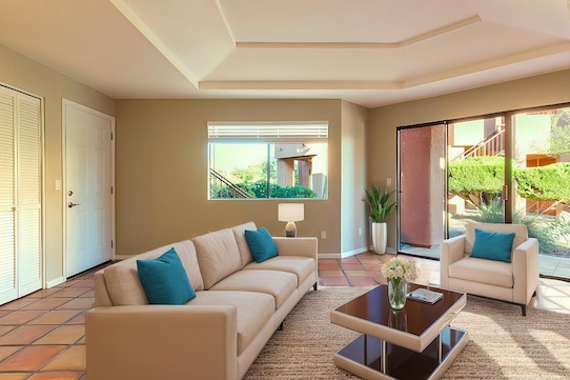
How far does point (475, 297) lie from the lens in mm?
3352

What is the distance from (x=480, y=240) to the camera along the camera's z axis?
3.49 meters

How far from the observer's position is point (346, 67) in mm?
4334

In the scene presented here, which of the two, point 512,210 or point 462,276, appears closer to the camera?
point 462,276

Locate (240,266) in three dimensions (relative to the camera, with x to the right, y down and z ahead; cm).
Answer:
(-44, 77, 322)

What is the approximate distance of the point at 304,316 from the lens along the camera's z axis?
2994mm

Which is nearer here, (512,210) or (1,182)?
(1,182)

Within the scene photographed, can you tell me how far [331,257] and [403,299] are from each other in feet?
10.3

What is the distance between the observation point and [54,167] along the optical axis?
4094mm

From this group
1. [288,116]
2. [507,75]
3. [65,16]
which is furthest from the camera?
[288,116]

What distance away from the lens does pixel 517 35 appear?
3.32 metres

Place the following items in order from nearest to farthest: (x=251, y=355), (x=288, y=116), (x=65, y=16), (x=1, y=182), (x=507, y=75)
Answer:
(x=251, y=355)
(x=65, y=16)
(x=1, y=182)
(x=507, y=75)
(x=288, y=116)

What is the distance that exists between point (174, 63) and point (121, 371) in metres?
3.33

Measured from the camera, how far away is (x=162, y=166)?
17.6ft

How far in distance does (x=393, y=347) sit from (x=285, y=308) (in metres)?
0.91

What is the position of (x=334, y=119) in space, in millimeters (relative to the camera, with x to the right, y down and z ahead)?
(838, -1165, 5310)

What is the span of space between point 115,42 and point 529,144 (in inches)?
207

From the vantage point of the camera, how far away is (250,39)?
12.3ft

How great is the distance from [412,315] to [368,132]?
4.40 metres

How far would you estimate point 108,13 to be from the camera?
109 inches

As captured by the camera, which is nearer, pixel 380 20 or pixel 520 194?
pixel 380 20

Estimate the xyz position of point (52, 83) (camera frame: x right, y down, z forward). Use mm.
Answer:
(-2818, -1287, 4038)

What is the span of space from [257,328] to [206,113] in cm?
405
